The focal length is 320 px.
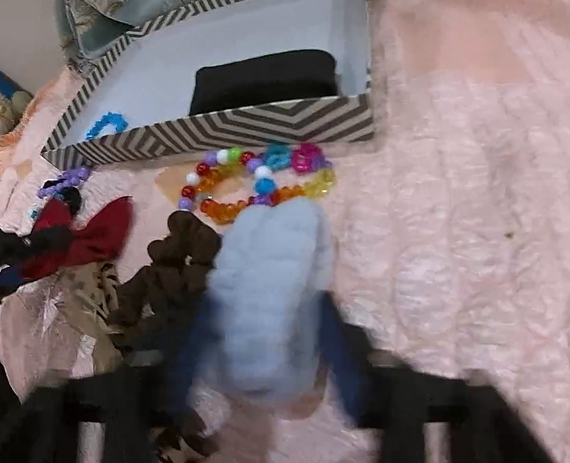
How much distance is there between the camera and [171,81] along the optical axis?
0.918ft

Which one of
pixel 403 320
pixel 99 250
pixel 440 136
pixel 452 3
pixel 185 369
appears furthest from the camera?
pixel 452 3

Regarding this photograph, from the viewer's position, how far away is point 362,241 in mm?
144

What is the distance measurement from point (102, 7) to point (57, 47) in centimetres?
28.8

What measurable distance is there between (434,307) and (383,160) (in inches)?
3.26

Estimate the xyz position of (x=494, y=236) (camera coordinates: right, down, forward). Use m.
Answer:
(0.095, 0.003, 0.121)

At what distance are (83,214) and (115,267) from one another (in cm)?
8.2

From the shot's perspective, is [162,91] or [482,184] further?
[162,91]

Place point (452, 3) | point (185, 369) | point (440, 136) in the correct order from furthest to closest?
point (452, 3)
point (440, 136)
point (185, 369)

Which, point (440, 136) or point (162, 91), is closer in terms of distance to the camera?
point (440, 136)

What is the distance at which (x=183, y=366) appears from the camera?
0.266ft

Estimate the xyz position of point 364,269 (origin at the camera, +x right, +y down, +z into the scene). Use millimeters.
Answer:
(35, 17, 137)

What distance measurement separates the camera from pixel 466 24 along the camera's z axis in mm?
194

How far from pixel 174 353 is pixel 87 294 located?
101 mm

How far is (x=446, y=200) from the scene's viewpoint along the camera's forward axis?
140mm

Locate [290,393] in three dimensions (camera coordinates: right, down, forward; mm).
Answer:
(3, 55, 98)

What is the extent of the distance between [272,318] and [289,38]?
25.0 centimetres

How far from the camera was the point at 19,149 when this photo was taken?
38.7cm

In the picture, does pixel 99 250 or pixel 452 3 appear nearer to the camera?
pixel 99 250

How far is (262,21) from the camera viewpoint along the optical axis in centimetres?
27.8

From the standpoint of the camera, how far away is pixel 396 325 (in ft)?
0.391

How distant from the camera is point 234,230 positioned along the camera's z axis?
0.132 m

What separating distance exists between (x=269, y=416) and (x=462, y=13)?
33.0cm
